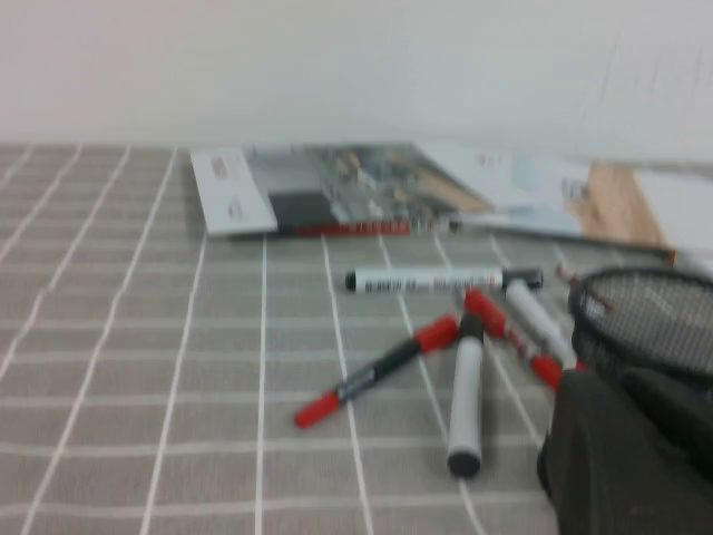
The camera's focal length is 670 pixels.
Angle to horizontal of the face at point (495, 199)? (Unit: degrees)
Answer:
1
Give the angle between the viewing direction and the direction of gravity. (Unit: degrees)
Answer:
62
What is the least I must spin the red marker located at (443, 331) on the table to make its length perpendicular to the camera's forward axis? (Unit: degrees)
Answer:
46
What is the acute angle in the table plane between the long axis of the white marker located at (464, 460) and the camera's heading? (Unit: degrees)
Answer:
8
